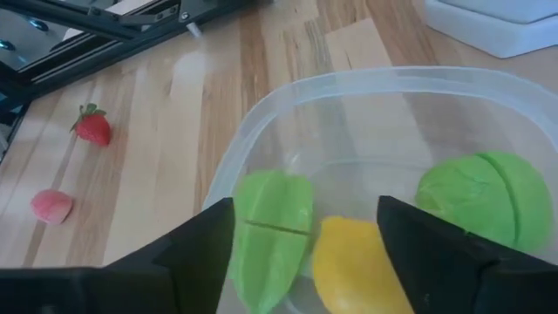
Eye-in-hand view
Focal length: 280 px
the on-screen vertical direction for getting the yellow lemon to the red strawberry at 91,126 is up
In this photo, the way the red strawberry at 91,126 must go, left or right, to reach the yellow lemon is right.
Pushing the red strawberry at 91,126 to the yellow lemon moves it, in depth from the camera, closer
